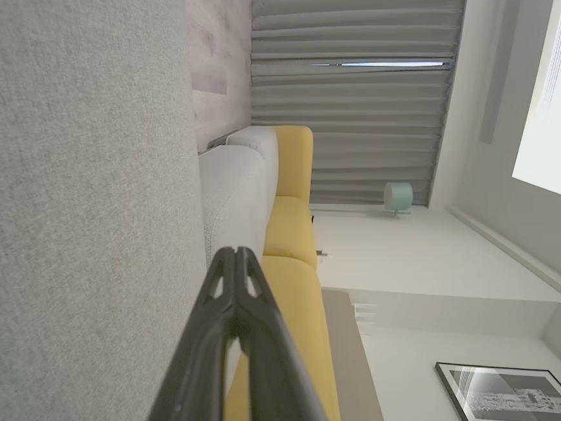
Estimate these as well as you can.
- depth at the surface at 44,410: 12 cm
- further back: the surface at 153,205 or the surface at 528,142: The surface at 528,142
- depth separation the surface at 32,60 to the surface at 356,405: 111 cm
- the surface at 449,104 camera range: 345 cm
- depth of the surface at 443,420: 149 cm
